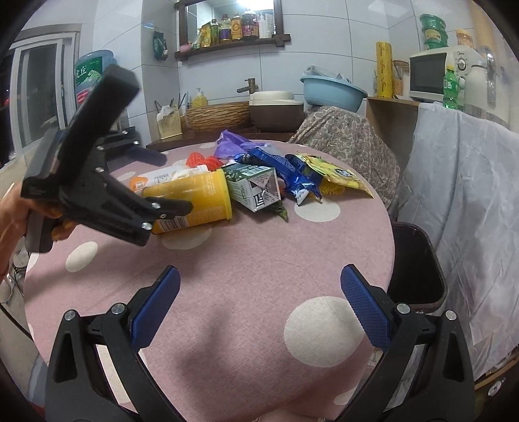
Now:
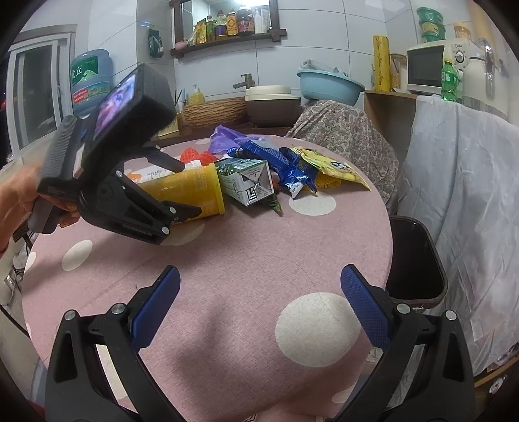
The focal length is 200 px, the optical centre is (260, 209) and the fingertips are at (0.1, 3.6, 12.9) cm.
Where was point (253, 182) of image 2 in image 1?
[261, 189]
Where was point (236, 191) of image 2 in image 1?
[244, 197]
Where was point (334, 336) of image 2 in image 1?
[340, 338]
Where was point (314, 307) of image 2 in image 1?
[321, 310]
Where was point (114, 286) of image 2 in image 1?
[120, 289]
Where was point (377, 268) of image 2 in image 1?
[380, 272]
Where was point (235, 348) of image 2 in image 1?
[244, 350]
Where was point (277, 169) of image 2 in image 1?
[283, 175]
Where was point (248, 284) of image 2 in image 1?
[256, 288]
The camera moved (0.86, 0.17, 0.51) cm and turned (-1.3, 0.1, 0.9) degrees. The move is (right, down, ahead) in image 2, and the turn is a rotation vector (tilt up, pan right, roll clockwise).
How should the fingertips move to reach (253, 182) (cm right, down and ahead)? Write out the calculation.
Same point in image 1: (261, 189)
Lens distortion: small
Corrected for the turn = (261, 189) rotated by (1.3, -0.1, -0.9) degrees = (260, 184)
Shift in x = 260 - 253 = 7 px, too small to triangulate
Depth: about 23.7 cm
Right of the camera = (x - centre x) * depth / focal length = (253 - 260) * 23.7 / 200 = -0.8 cm
Down from the camera = (y - centre y) * depth / focal length = (182 - 209) * 23.7 / 200 = -3.2 cm
From the fingertips = (right, down, depth) - fingertips = (-0.8, -3.2, 23.7) - (0.1, 3.6, 12.9) = (-0.9, -6.8, 10.8) cm
Would closing now pinch that exact spot? no
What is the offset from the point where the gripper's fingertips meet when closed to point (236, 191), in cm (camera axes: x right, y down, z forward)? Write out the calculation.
Same point in image 1: (244, 197)
Lens distortion: small
Corrected for the turn = (244, 197) rotated by (1.3, -0.1, -0.9) degrees = (243, 193)
Shift in x = 243 - 236 = 7 px, too small to triangulate
Depth: about 24.2 cm
Right of the camera = (x - centre x) * depth / focal length = (236 - 260) * 24.2 / 200 = -2.9 cm
Down from the camera = (y - centre y) * depth / focal length = (191 - 209) * 24.2 / 200 = -2.2 cm
From the fingertips = (right, down, depth) - fingertips = (-2.9, -2.2, 24.2) - (0.1, 3.6, 12.9) = (-3.0, -5.8, 11.3) cm
Would closing now pinch that exact spot? no
